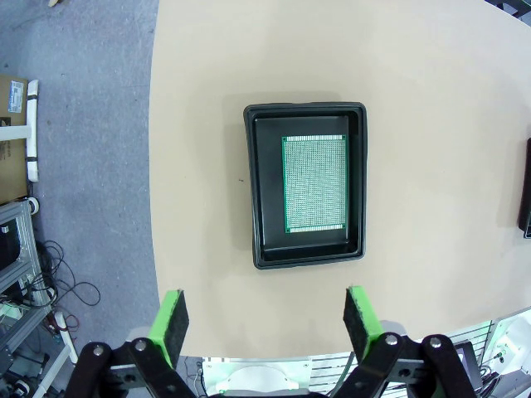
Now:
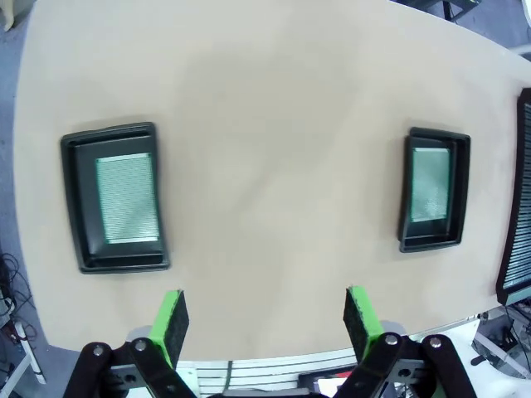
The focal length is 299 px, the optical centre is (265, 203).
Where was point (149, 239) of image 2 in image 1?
[334, 227]
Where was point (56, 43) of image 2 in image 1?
out of view
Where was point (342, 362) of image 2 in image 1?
hidden
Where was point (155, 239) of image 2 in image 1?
[340, 227]
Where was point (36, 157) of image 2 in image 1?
[190, 129]
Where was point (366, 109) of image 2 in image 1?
[506, 113]
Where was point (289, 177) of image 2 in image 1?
[457, 169]
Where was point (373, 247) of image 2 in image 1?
[501, 234]
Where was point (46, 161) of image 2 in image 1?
[208, 134]
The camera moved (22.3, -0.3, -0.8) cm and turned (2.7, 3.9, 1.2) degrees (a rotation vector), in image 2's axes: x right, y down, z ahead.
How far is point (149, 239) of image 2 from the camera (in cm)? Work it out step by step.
Same point in image 1: (334, 227)
Lens distortion: too large to triangulate
Depth ~ 39.1 cm
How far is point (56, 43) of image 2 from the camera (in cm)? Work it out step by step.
Same point in image 1: out of view, so can't triangulate
Depth ~ 31.5 cm
